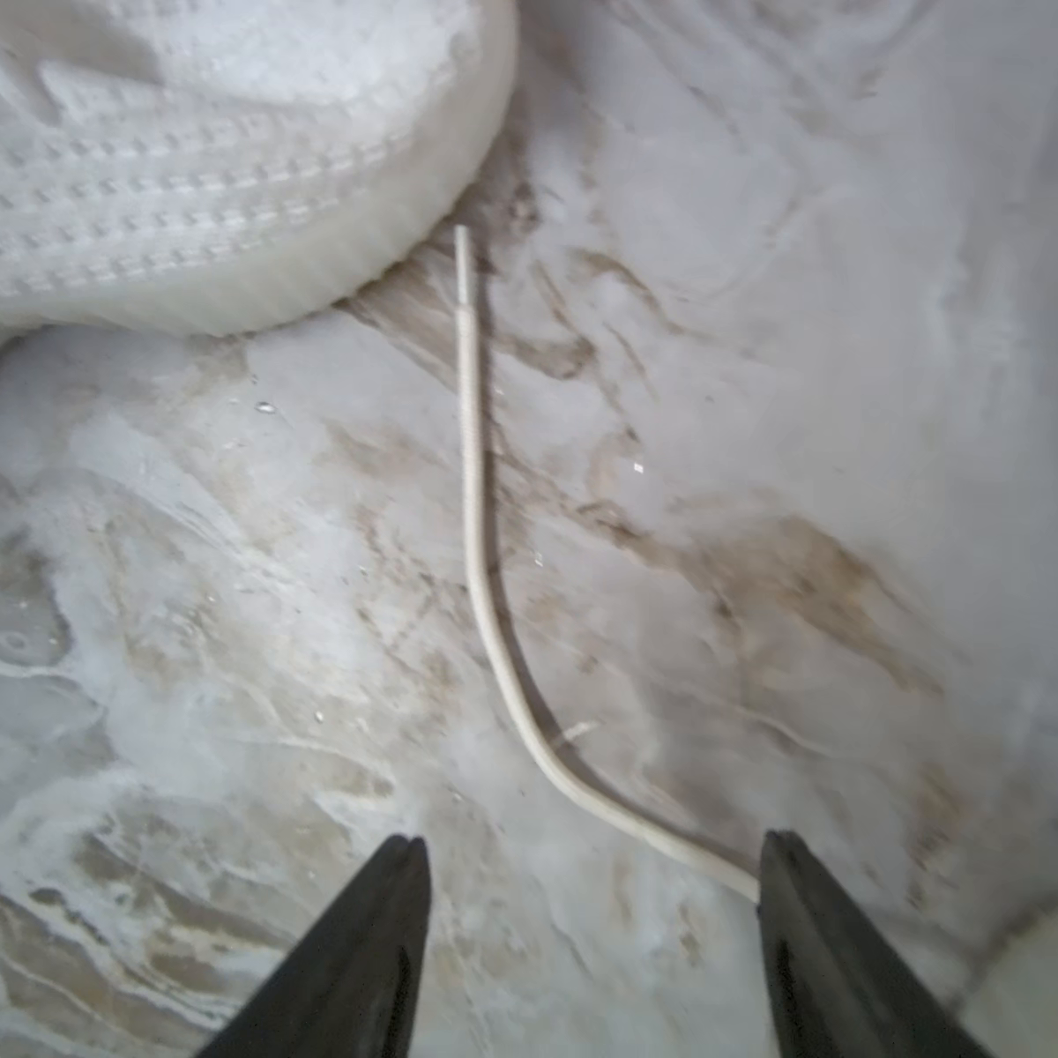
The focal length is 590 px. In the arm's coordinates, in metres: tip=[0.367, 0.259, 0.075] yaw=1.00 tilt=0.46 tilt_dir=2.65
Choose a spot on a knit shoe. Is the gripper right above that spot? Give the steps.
Knit shoe: at (175, 167)
Spot straight below the gripper: (606, 736)
Gap right in the picture ≈ -0.082 m
Gap up in the picture ≈ 0.113 m
Picture right, in the arm's axes = (cos(yaw), sin(yaw)) = (cos(1.00), sin(1.00)) = (0.540, 0.841)
Picture up, in the arm's axes = (-sin(yaw), cos(yaw)) = (-0.841, 0.540)
Move = gap right · picture right + gap up · picture up = -0.082 · (0.540, 0.841) + 0.113 · (-0.841, 0.540) = (-0.139, -0.008) m
Target = tip + move = (0.367, 0.259) + (-0.139, -0.008) = (0.228, 0.251) m
Length of the move = √((-0.139)² + (-0.008)²) = 0.139 m
Lined up (within 0.02 m)? 0.139 ≥ 0.02, so no
